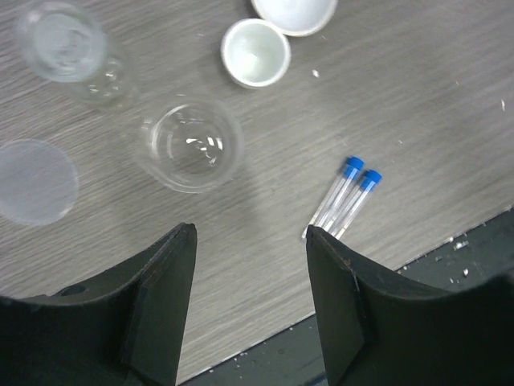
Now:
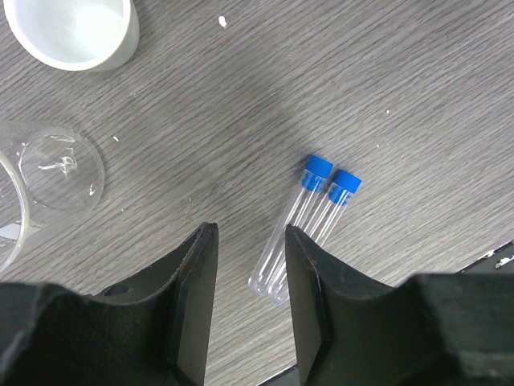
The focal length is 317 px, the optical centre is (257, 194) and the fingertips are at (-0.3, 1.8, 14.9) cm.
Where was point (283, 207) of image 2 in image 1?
[330, 191]
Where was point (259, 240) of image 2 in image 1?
[314, 212]
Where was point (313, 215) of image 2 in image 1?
[349, 198]
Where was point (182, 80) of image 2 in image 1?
[286, 102]
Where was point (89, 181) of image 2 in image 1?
[215, 155]
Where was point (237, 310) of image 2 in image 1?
[293, 261]
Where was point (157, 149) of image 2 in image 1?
[263, 142]
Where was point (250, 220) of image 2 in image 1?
[311, 197]
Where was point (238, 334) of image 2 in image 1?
[291, 279]
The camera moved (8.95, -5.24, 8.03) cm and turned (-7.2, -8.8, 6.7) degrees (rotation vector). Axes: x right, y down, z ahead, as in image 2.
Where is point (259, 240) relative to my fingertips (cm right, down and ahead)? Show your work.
In image 1: (314, 212)
Lens distortion: small
Without the rotation = (314, 212) rotated by (7.2, 8.8, -6.7) degrees = (366, 162)
Parallax in x = 366 - 259 = 107 px
Pixels from centre = 366 - 257 = 109 px
Depth = (focal length · move right - pixels from centre · move ahead) / parallax = (317 · 8.95 - 109 · 8.03) / 107 = (2837.15 - 875.27) / 107 = 1961.88 / 107 = 18.3 cm
Right of the camera = (x - centre x) · depth / focal length = (259 - 257) · 18.3 / 317 = 0.1 cm
Down from the camera = (y - centre y) · depth / focal length = (240 - 194) · 18.3 / 317 = 2.7 cm
Offset = (right, down, depth) - fingertips = (0.1, 2.7, 18.3) - (-0.3, 1.8, 14.9) = (0.4, 0.9, 3.4) cm
Between the fingers? no
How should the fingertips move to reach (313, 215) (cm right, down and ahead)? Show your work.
In image 1: (349, 198)
Lens distortion: small
Without the rotation = (349, 198) rotated by (7.2, 8.8, -6.7) degrees = (403, 143)
Parallax in x = 403 - 313 = 90 px
Pixels from centre = 403 - 257 = 146 px
Depth = (focal length · move right - pixels from centre · move ahead) / parallax = (317 · 8.95 - 146 · 8.03) / 90 = (2837.15 - 1172.38) / 90 = 1664.77 / 90 = 18.5 cm
Right of the camera = (x - centre x) · depth / focal length = (313 - 257) · 18.5 / 317 = 3.3 cm
Down from the camera = (y - centre y) · depth / focal length = (215 - 194) · 18.5 / 317 = 1.2 cm
Offset = (right, down, depth) - fingertips = (3.3, 1.2, 18.5) - (-0.3, 1.8, 14.9) = (3.6, -0.6, 3.6) cm
Between the fingers? no
